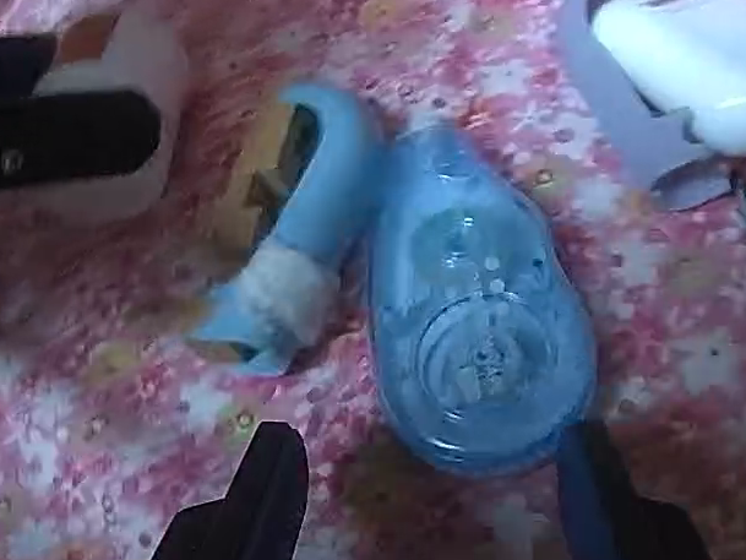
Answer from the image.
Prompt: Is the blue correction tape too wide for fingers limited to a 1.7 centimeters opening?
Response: yes

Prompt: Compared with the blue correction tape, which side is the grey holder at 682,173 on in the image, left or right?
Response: right

